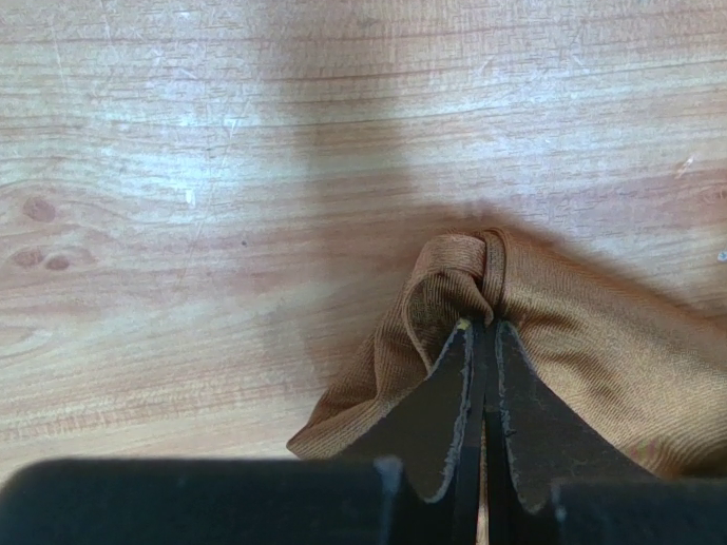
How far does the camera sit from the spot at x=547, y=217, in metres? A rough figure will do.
0.15 metres.
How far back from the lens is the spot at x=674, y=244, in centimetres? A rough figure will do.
15 centimetres.
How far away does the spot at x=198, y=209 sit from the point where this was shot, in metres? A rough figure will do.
0.14 metres.
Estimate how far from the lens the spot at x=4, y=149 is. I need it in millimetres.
137 millimetres.
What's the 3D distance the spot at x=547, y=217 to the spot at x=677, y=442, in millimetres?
72 millimetres.
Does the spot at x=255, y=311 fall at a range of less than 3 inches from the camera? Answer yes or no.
No.
